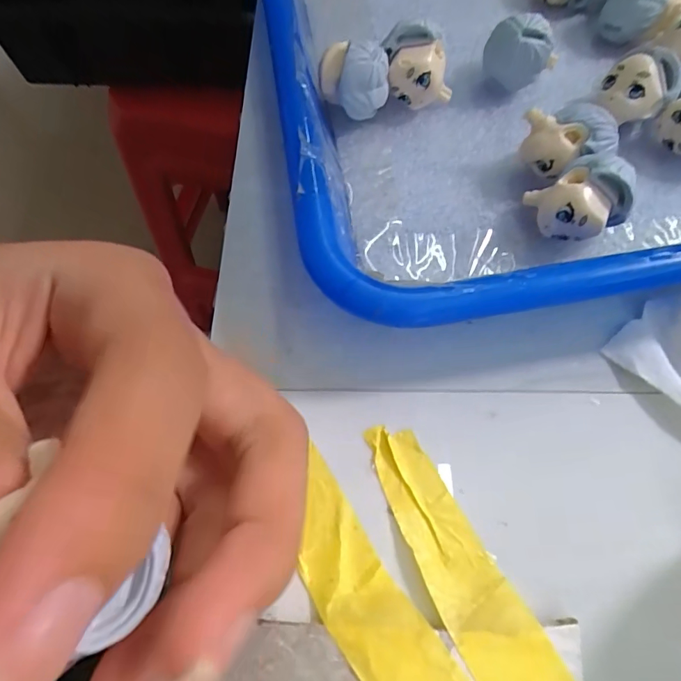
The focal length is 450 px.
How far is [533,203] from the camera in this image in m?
0.146

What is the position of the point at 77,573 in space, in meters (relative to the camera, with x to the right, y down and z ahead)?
(-0.028, 0.024, 0.048)

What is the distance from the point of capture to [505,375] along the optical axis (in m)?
0.139

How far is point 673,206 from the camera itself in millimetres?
157

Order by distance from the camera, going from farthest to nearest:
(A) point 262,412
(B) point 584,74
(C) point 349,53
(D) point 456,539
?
(B) point 584,74 → (C) point 349,53 → (D) point 456,539 → (A) point 262,412

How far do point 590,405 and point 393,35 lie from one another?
0.141 metres

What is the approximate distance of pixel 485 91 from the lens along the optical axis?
17.6 centimetres

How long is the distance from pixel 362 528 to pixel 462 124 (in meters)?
0.144

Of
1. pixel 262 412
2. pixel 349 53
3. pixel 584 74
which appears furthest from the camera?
pixel 584 74

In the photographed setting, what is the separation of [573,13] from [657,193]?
0.333 ft

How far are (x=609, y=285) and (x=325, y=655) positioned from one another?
0.384 ft

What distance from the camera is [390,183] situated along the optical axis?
0.160 m

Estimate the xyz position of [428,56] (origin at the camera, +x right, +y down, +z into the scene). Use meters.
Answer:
(0.030, -0.097, 0.156)

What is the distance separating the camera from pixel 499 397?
0.138 metres

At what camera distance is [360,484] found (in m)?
0.126

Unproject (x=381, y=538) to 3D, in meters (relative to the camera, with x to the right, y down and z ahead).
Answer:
(0.011, 0.052, 0.120)

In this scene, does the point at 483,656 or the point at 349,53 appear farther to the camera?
the point at 349,53

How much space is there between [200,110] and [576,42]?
528 mm

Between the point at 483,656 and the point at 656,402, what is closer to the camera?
the point at 483,656

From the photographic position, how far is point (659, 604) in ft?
0.373

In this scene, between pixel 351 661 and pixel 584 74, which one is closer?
pixel 351 661

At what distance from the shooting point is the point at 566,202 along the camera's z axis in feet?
0.441

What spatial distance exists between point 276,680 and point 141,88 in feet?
2.168
